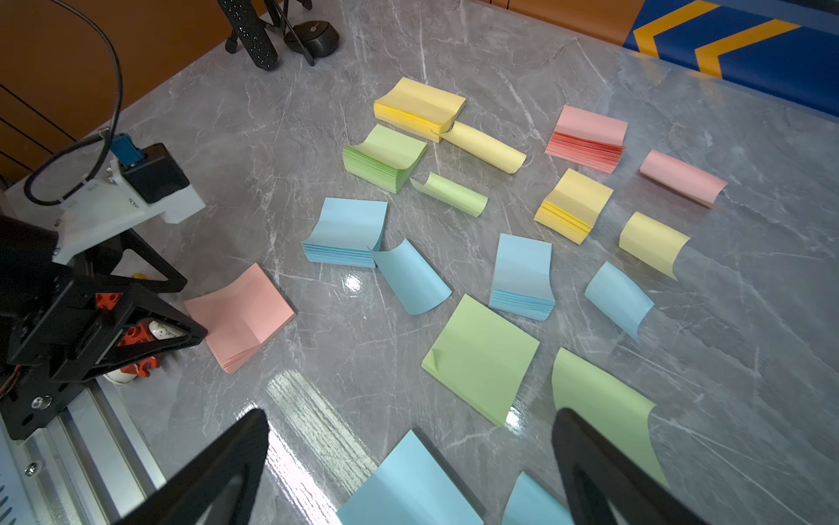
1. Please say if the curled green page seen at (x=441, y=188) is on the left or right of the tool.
Right
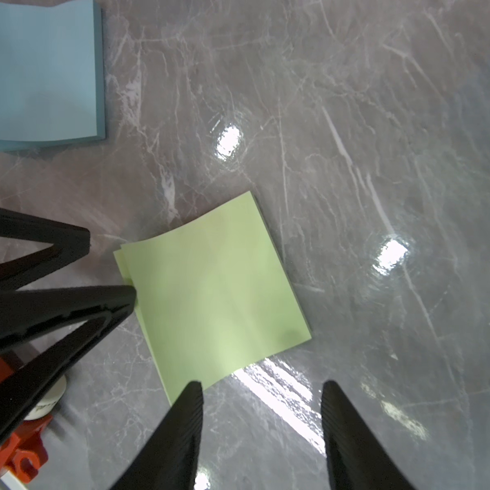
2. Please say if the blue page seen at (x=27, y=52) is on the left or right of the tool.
Left
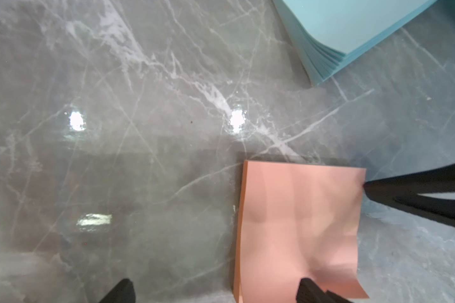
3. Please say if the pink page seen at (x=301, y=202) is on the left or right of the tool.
Right
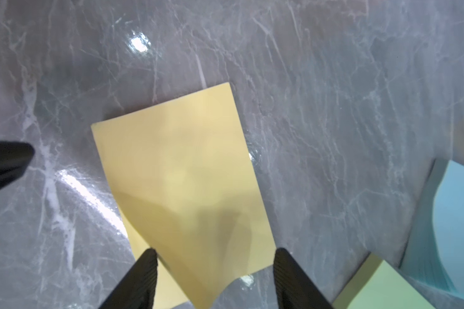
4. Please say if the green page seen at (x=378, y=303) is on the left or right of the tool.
Right
